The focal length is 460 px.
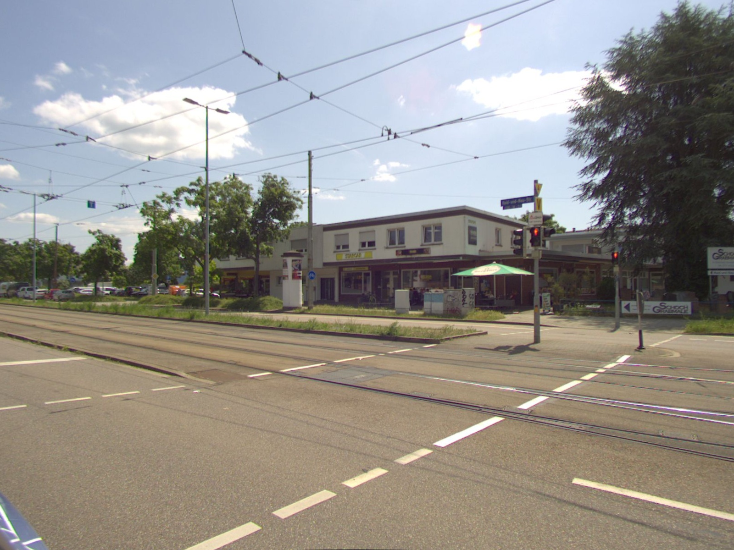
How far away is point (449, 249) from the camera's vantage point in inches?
1262

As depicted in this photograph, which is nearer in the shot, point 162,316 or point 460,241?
point 162,316

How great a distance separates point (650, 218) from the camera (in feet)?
97.8

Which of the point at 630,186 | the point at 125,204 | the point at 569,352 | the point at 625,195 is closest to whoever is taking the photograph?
the point at 569,352

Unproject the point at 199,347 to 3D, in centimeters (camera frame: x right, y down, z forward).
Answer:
(-445, 186, 1204)

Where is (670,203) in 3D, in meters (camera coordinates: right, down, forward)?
(18.93, -4.36, 28.97)

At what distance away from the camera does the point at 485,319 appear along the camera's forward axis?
2296 cm

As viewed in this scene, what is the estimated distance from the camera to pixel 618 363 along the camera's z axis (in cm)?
940

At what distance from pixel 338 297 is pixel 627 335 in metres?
28.3

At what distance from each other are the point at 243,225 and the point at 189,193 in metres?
8.95

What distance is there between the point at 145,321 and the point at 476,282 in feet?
70.7

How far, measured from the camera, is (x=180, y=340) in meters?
14.1

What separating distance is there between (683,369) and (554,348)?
2.96 m

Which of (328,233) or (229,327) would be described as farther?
(328,233)

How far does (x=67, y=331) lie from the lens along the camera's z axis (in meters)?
16.9

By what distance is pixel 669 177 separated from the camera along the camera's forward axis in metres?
28.1

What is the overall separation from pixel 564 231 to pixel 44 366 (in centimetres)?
5666

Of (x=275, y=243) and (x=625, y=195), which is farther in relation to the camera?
(x=275, y=243)

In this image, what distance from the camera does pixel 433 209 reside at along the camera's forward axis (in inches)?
1304

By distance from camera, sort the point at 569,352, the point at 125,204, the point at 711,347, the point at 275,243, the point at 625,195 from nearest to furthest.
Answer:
the point at 569,352, the point at 711,347, the point at 125,204, the point at 625,195, the point at 275,243

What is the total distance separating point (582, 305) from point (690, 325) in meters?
6.18

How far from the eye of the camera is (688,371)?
333 inches

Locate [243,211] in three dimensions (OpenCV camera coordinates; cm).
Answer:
(-994, -501, 3663)
